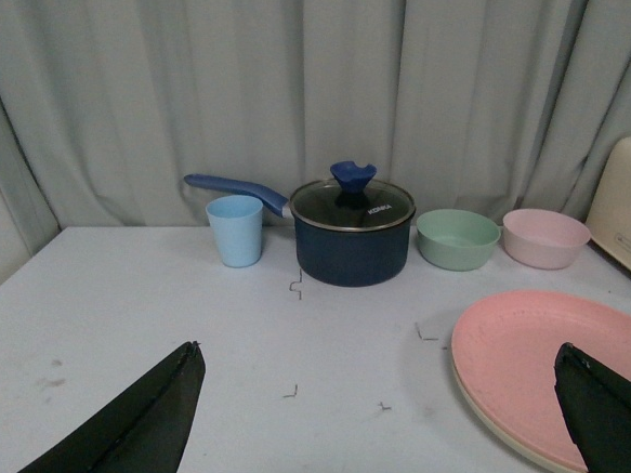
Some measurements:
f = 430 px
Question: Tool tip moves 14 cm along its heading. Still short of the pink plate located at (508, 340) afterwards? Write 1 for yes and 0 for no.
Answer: 1

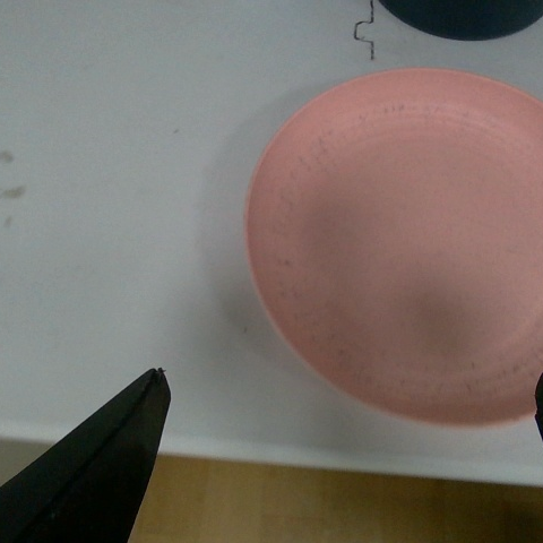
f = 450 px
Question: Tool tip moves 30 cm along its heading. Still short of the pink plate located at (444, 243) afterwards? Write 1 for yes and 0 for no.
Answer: 0

